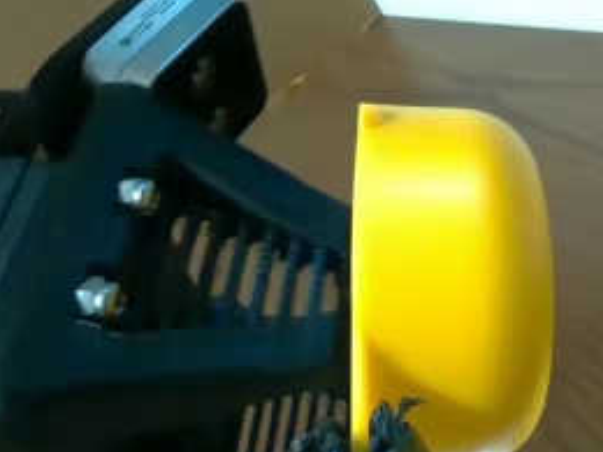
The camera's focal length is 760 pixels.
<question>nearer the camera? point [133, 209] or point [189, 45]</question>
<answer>point [133, 209]</answer>
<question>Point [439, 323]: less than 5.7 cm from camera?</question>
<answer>Nope</answer>
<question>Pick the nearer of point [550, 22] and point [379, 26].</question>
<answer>point [550, 22]</answer>
